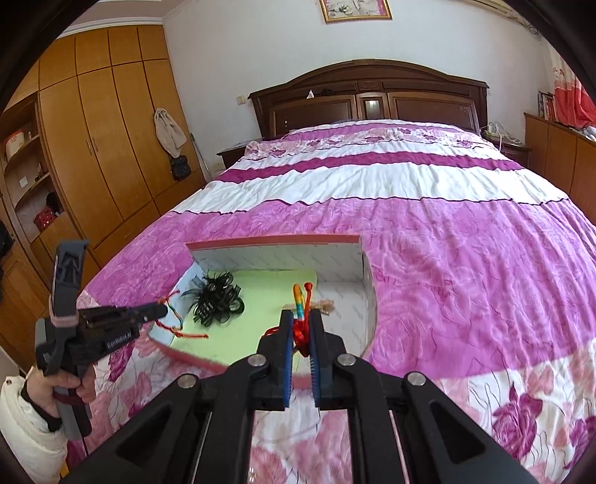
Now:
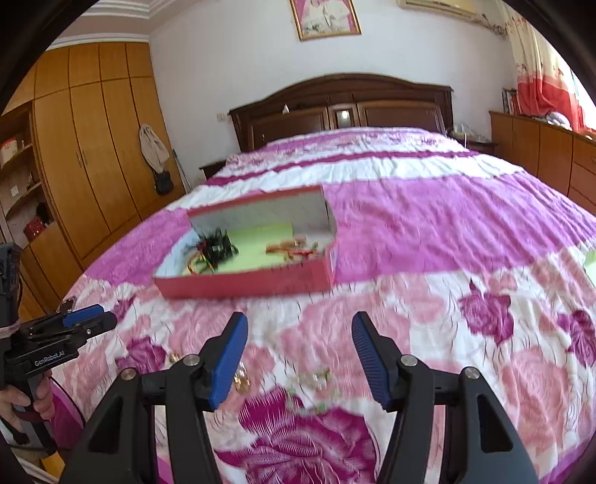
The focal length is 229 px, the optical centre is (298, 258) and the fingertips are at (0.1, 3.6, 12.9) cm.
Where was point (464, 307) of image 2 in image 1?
[497, 423]
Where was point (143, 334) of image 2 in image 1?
[144, 401]
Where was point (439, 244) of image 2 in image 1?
[490, 327]
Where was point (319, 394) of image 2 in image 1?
out of view
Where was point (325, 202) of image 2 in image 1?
[361, 253]
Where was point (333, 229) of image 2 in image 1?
[370, 292]
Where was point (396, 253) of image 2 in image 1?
[442, 345]
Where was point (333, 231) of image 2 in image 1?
[368, 294]
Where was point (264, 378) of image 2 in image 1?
out of view
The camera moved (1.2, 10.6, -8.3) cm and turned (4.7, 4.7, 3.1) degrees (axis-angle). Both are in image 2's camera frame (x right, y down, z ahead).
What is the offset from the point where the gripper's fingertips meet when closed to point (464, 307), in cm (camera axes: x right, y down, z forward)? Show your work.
Match in image 1: (497, 423)
Lens distortion: too large to triangulate
Depth: about 19.6 cm
Right of the camera: about 17.9 cm
Down from the camera: about 5.2 cm
From the fingertips = (right, down, depth) - fingertips = (17.9, 5.2, 19.6) - (0.1, 3.6, 12.9) = (17.8, 1.6, 6.7) cm
If I closed now, would that point be between the fingertips? no
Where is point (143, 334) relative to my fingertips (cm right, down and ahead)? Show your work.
Match in image 1: (144, 401)
Lens distortion: too large to triangulate
Depth: about 25.5 cm
Right of the camera: about -21.8 cm
Down from the camera: about 10.6 cm
From the fingertips = (right, down, depth) - fingertips = (-21.8, 10.6, 25.5) - (0.1, 3.6, 12.9) = (-21.9, 7.0, 12.6) cm
If I closed now, would that point be between the fingertips? no
